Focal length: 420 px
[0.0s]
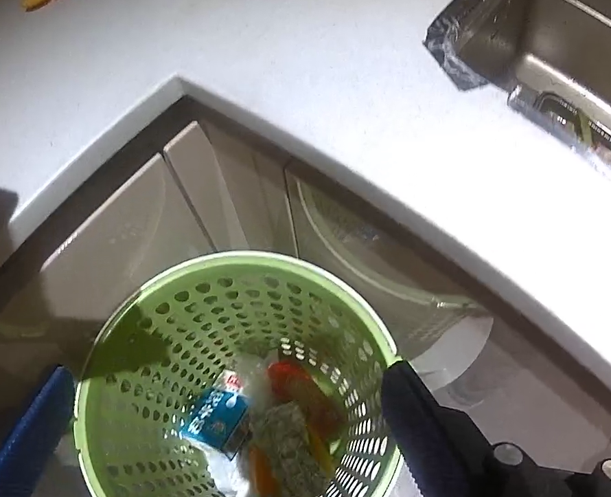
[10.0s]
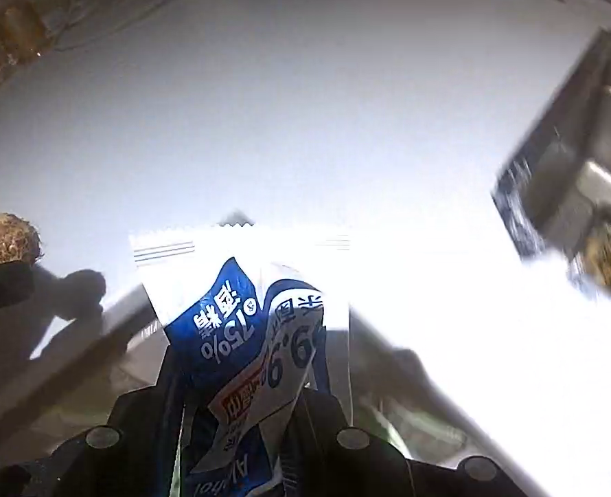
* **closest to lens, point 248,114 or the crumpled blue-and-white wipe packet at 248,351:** The crumpled blue-and-white wipe packet at 248,351
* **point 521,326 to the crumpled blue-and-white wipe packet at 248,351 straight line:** 15.2 cm
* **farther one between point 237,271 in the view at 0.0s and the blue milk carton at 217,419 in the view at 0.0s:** The blue milk carton at 217,419 in the view at 0.0s
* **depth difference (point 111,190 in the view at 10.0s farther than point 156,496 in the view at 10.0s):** 22.6 cm
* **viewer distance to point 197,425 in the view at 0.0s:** 47.5 cm
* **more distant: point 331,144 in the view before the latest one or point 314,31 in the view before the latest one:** Point 314,31 in the view before the latest one
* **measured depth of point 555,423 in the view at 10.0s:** 16.2 cm
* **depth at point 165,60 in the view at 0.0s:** 25.0 cm
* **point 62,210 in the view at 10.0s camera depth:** 28.5 cm
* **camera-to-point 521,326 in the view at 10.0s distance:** 19.3 cm
